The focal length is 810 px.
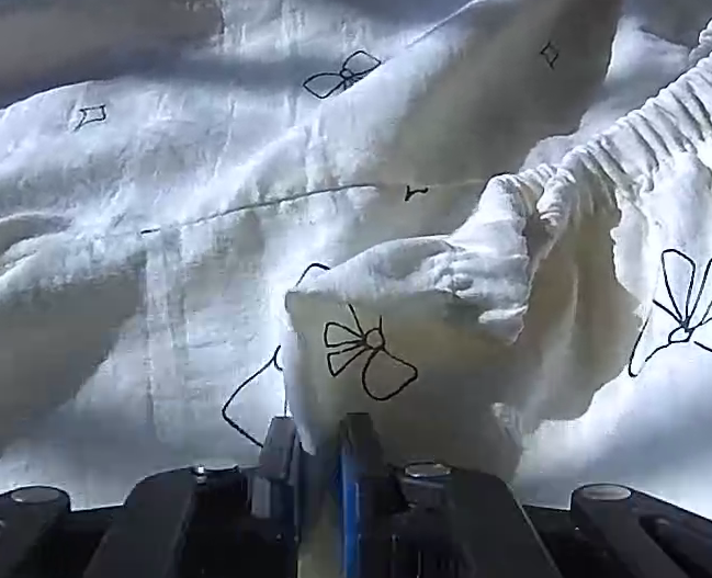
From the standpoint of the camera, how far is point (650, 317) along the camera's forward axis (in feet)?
0.54

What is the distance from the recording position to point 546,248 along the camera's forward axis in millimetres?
167

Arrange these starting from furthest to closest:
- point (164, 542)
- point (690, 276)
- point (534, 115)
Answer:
point (534, 115) → point (690, 276) → point (164, 542)

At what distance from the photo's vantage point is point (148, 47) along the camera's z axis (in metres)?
0.24

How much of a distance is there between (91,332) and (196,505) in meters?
0.09

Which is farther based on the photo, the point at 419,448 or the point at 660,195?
the point at 660,195

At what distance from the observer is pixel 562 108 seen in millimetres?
219

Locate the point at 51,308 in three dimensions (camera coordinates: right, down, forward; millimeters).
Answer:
(-65, 5, 168)

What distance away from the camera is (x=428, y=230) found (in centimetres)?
18.4

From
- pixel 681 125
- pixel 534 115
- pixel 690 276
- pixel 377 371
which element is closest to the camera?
pixel 377 371

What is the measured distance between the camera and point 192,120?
22.0 centimetres

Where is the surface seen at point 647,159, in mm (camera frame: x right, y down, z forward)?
(71, -31, 188)

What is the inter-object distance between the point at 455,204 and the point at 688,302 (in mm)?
60

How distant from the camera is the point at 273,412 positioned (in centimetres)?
16.0

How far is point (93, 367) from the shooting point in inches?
6.55

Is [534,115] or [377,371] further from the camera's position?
[534,115]

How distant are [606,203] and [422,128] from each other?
5.0 centimetres

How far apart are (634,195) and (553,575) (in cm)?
12.9

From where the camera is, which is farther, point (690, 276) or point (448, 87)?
point (448, 87)

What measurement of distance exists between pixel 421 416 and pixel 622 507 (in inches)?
2.41

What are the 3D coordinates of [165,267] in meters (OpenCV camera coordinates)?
(-0.042, -0.005, 0.177)

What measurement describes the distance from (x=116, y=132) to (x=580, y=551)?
17.2 centimetres

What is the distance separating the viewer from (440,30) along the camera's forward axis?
8.34 inches
